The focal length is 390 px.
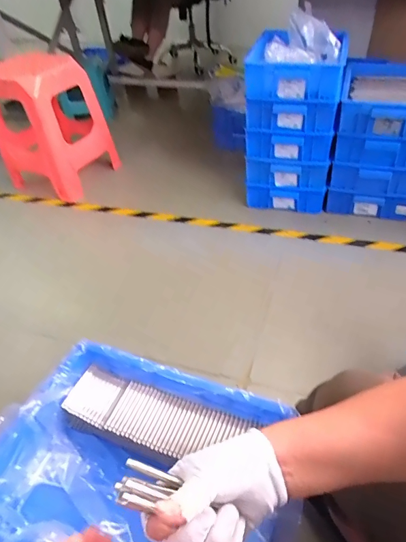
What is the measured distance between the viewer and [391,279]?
129.1 cm

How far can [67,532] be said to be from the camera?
1.729ft

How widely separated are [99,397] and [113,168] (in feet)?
4.224

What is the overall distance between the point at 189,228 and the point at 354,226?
1.983 feet

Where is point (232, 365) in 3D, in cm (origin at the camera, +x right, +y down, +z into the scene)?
(7.6, 23.8, 96.1)

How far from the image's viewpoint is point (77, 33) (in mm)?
2399

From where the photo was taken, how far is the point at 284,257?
1389 millimetres

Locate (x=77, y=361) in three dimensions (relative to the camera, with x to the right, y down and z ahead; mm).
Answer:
(-215, 158, 686)

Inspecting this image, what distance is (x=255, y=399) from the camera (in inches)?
23.56

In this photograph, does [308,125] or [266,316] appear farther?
[266,316]

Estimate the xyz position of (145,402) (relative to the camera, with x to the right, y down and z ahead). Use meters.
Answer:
(-0.096, 0.224, 0.661)

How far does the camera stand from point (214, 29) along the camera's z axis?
217.9 centimetres

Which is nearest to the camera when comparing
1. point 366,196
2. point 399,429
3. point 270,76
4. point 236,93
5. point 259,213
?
point 399,429

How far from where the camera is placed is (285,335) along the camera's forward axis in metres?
1.517

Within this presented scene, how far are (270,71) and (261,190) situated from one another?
0.387 meters

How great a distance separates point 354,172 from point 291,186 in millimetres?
214

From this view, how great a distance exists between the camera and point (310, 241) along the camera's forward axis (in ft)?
4.326

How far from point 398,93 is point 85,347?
4.079ft

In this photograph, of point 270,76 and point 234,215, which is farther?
point 234,215

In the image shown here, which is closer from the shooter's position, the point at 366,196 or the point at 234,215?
the point at 366,196

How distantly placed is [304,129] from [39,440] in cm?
108.8

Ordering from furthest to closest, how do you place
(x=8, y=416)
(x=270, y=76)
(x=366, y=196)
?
(x=366, y=196) → (x=270, y=76) → (x=8, y=416)

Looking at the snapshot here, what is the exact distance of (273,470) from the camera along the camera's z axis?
1.062 ft
